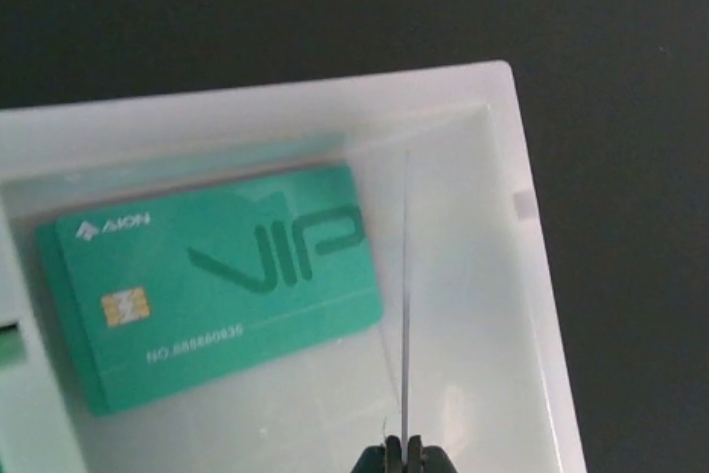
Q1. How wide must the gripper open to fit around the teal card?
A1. 54 millimeters.

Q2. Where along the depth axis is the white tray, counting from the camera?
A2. 151 millimeters.

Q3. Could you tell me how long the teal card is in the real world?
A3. 90 millimeters.

